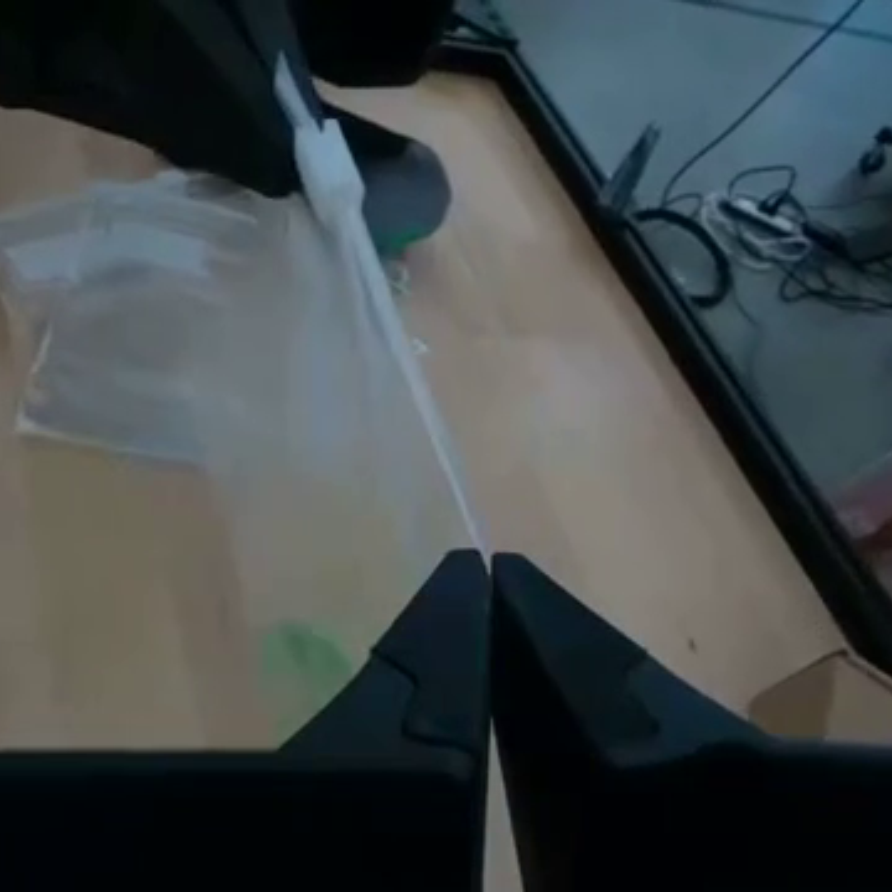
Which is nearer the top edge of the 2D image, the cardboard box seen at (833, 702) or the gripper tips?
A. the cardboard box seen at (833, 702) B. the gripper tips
B
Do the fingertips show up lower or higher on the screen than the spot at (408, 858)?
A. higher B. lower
A
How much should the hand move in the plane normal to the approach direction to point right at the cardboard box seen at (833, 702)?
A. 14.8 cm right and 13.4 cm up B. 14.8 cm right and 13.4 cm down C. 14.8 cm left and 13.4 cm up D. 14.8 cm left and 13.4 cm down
B
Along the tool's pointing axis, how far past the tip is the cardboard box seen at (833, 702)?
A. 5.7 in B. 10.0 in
A
